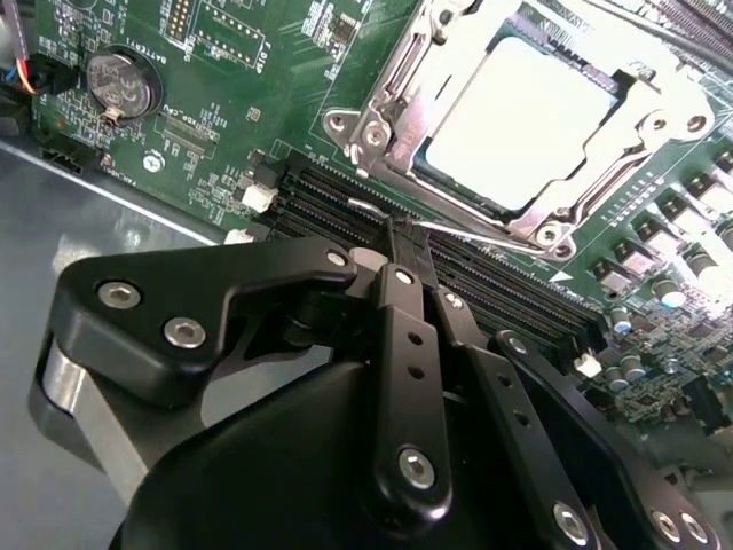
Between the cpu cover at pixel x=641, y=143 and the spot at x=288, y=415, the distance is 131 millimetres.
For the thin shiny locking lever at pixel x=482, y=237 versus the cpu cover at pixel x=641, y=143, the deeper object is the thin shiny locking lever.
The estimated depth of the spot at x=692, y=429 from the camera is 208 millimetres.
